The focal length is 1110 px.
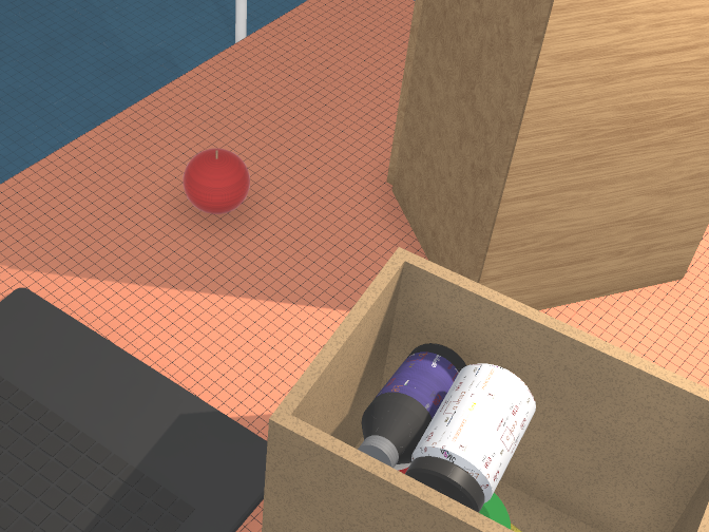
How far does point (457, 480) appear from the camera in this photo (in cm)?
78.3

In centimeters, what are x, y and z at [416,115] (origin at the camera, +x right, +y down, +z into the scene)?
(6.4, -15.6, 115.4)

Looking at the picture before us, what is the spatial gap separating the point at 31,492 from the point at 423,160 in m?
0.510

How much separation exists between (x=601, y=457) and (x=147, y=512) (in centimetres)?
38.7

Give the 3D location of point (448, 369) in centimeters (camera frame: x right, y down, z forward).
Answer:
(7.6, 8.4, 89.9)

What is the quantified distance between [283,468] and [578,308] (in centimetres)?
47.4

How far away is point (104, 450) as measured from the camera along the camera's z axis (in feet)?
3.229

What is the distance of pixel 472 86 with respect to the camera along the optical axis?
3.319 ft

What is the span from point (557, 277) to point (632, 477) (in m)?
0.267

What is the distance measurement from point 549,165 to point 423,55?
19.3cm

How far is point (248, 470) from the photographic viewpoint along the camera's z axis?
986 mm

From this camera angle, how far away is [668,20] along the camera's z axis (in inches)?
35.94

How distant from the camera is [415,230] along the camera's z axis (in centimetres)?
122.1

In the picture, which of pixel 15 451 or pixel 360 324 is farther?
pixel 15 451

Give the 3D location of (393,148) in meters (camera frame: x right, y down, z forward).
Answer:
(0.043, -0.131, 1.234)

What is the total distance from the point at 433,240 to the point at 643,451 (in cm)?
36.3

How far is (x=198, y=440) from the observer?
1002 mm

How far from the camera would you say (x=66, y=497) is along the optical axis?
950 mm

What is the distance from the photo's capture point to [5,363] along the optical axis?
3.408ft
